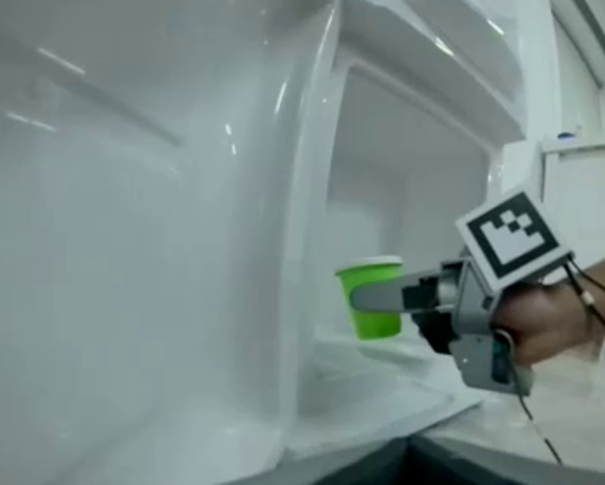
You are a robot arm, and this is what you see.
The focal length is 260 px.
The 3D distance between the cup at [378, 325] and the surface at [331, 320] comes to 15.2 centimeters.
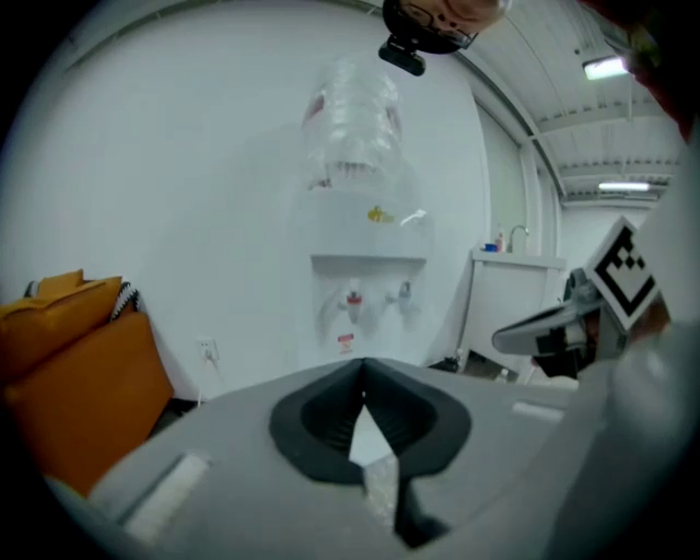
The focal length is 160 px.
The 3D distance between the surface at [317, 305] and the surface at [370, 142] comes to 35.9 centimeters.
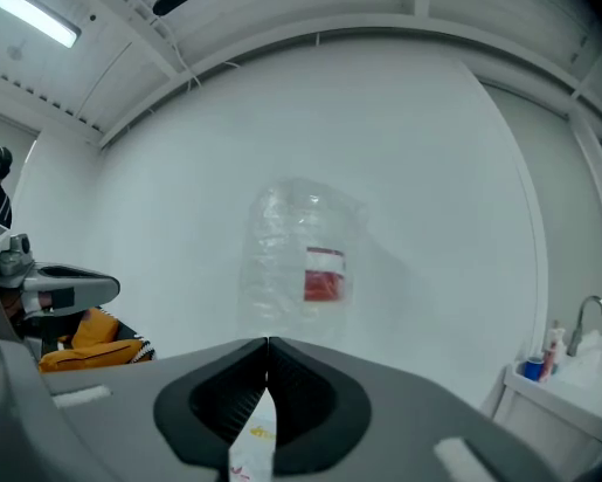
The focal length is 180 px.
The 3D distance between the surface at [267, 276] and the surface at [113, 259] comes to 151.0 centimeters.
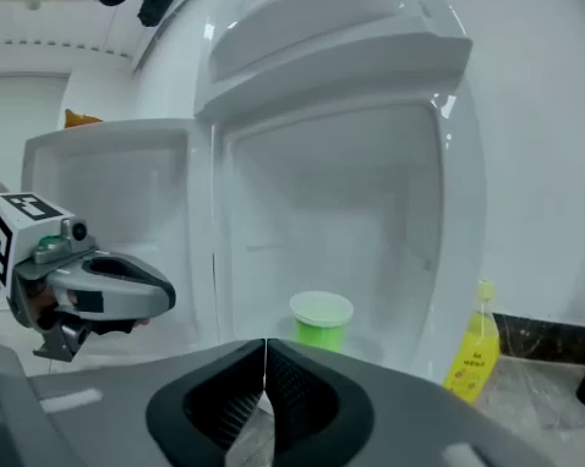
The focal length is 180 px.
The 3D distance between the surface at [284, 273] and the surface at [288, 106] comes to 26.5 centimeters.
